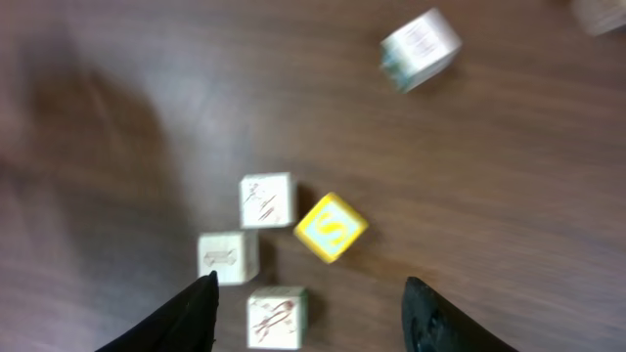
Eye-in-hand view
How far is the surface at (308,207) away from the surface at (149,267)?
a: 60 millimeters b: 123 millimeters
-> b
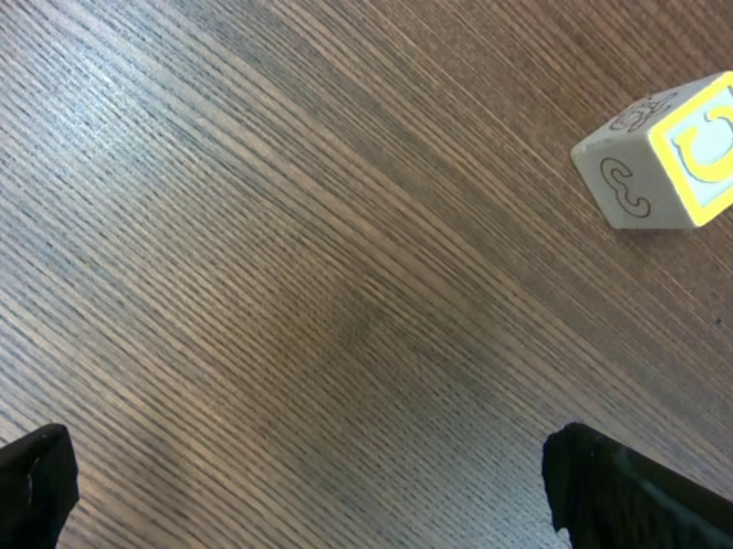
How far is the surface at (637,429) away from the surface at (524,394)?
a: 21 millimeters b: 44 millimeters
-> b
